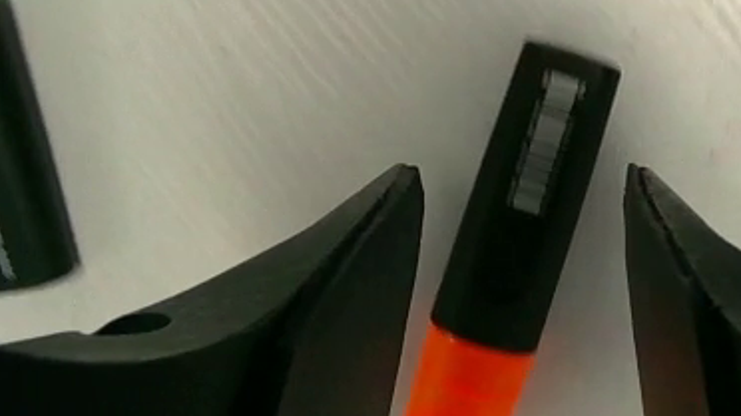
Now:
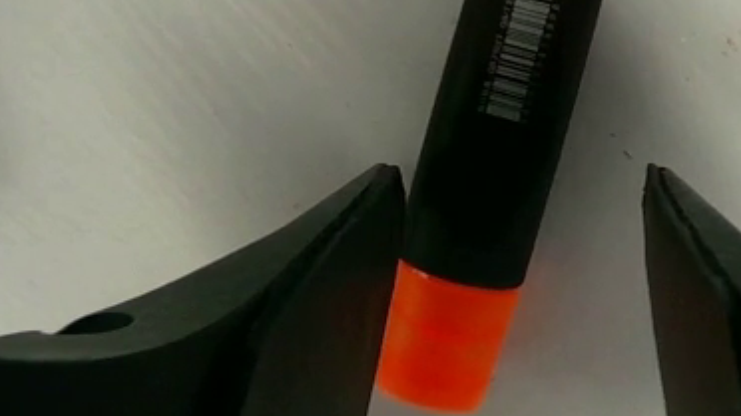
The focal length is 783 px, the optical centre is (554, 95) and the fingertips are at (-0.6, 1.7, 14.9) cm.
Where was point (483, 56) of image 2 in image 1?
[511, 160]
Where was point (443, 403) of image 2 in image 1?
out of view
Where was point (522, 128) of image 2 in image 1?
[541, 219]
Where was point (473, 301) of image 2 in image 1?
[492, 362]
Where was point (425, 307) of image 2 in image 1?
[450, 365]
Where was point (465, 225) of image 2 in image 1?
[489, 297]
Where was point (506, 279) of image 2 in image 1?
[522, 344]
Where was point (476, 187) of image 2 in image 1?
[500, 266]
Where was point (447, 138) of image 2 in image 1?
[478, 227]
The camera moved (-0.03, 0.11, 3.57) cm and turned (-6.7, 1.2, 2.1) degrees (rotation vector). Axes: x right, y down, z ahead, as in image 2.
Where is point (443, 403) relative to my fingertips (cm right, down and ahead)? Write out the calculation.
Same point in image 1: out of view, so can't triangulate
Depth ~ 16.3 cm
Right of the camera = (x - centre x) * depth / focal length = (443 - 554) * 16.3 / 783 = -2.3 cm
Down from the camera = (y - centre y) * depth / focal length = (403 - 95) * 16.3 / 783 = 6.4 cm
Offset = (right, down, depth) - fingertips = (-2.3, 6.4, 16.3) - (-0.6, 1.7, 14.9) = (-1.7, 4.7, 1.4) cm
Would closing now pinch that exact spot? no
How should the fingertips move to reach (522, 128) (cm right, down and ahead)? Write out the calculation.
Same point in image 1: (541, 219)
Lens distortion: small
Without the rotation = (541, 219) rotated by (6.7, -1.2, -2.1) degrees = (528, 127)
Disparity in x = 528 - 522 = 6 px, too small to triangulate
Depth ~ 14.8 cm
Right of the camera = (x - centre x) * depth / focal length = (522 - 554) * 14.8 / 783 = -0.6 cm
Down from the camera = (y - centre y) * depth / focal length = (128 - 95) * 14.8 / 783 = 0.6 cm
Offset = (right, down, depth) - fingertips = (-0.6, 0.6, 14.8) - (-0.6, 1.7, 14.9) = (0.0, -1.1, -0.1) cm
Would closing now pinch that exact spot? maybe
